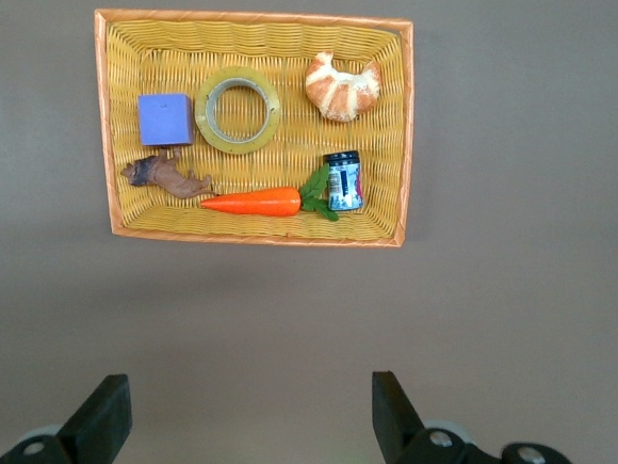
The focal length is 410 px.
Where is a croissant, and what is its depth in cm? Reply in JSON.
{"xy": [342, 96], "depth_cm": 53.0}
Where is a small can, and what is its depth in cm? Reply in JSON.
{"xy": [344, 184], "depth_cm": 55.4}
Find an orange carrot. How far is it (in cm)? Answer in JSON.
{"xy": [280, 201], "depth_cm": 57.1}
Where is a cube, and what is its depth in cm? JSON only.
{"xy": [164, 112], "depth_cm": 52.2}
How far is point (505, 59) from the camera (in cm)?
56.8
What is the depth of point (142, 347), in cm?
64.9
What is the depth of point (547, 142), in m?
0.59
